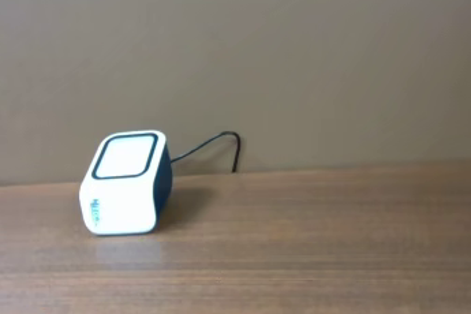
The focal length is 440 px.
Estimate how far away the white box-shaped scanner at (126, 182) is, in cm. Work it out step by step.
True size ≈ 10.4 cm
Edges: (82, 182), (171, 182)
Size in pixels = 171 - 82 = 89 px
Depth = focal length × true size / size in pixels = 440 × 10.4 / 89 = 51.4 cm
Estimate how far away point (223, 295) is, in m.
0.399
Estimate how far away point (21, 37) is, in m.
0.597
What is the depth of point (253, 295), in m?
0.394
